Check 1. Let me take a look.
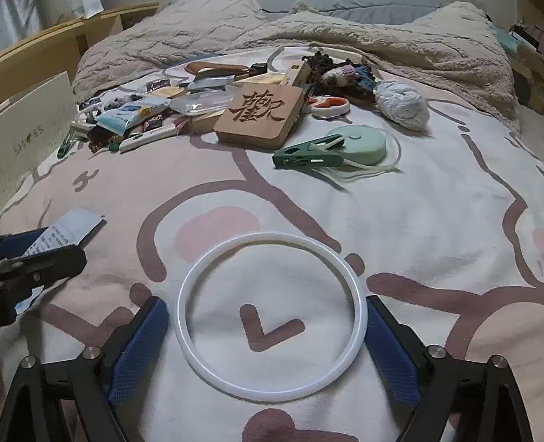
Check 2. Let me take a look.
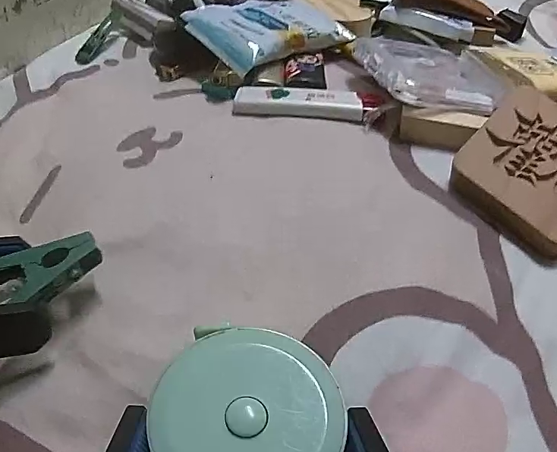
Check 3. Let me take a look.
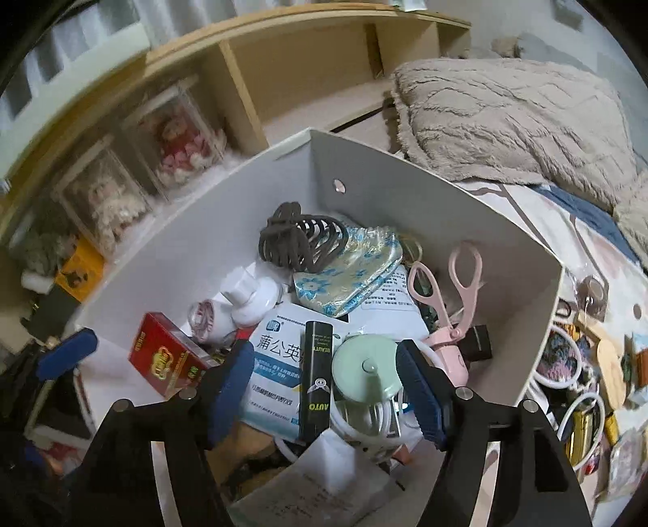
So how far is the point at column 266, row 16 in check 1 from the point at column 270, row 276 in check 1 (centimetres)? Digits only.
88.2
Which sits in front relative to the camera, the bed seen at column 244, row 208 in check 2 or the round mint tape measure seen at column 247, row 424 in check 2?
round mint tape measure
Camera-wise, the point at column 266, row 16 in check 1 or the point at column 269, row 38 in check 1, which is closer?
point at column 269, row 38 in check 1
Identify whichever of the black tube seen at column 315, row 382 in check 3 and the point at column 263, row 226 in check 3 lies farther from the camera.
point at column 263, row 226 in check 3
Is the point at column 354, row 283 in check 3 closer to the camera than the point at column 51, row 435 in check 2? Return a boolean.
false
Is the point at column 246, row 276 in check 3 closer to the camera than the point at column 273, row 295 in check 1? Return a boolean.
false
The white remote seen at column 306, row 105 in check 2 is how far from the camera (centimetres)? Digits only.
24.4
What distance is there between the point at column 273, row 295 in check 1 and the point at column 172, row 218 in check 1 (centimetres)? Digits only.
8.2
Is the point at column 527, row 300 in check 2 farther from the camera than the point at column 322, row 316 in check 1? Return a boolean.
true
